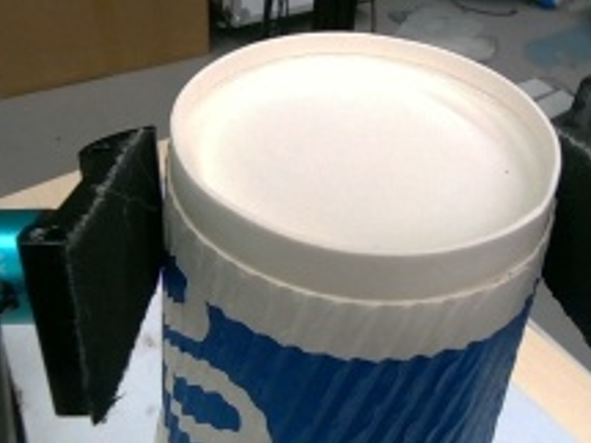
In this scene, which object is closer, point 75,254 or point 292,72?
point 75,254

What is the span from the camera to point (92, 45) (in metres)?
1.932

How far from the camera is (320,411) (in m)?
0.086

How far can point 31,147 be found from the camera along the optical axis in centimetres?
176.8

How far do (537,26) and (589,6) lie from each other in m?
0.401

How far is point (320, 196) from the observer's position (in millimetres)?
85

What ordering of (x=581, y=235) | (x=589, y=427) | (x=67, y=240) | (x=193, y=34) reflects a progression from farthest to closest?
(x=193, y=34) > (x=589, y=427) > (x=581, y=235) > (x=67, y=240)

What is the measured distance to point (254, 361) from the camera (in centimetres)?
8.5

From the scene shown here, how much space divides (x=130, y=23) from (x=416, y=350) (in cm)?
204.8

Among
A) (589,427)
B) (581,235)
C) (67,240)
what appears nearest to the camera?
(67,240)

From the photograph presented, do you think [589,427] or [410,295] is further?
[589,427]

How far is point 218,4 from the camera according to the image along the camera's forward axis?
6.993 feet

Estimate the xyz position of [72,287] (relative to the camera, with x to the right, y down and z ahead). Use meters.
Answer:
(-0.027, 0.008, 0.073)

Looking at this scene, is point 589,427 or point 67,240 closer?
point 67,240

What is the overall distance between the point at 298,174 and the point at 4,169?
1.806m

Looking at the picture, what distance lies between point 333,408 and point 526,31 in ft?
8.822

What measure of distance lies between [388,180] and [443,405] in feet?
0.112

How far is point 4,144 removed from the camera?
5.803ft

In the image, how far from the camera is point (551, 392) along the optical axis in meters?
0.488

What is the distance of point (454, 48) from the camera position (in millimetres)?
2306

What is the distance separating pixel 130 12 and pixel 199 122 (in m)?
2.002

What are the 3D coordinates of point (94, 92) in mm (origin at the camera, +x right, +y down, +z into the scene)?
(-675, -436, 1994)

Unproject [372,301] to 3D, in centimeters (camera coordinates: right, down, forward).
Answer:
(1.0, 1.0, 7.6)
